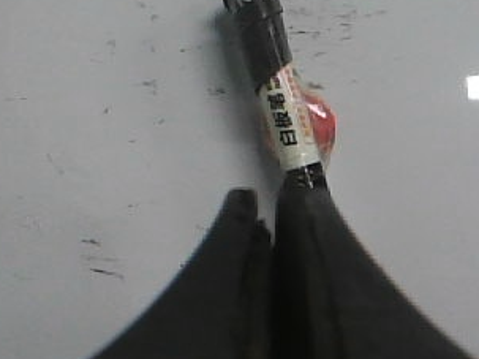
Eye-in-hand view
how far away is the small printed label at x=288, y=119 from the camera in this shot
29.5 centimeters.
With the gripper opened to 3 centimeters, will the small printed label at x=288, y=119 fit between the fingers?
yes
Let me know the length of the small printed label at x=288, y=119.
About 3.5 centimeters.
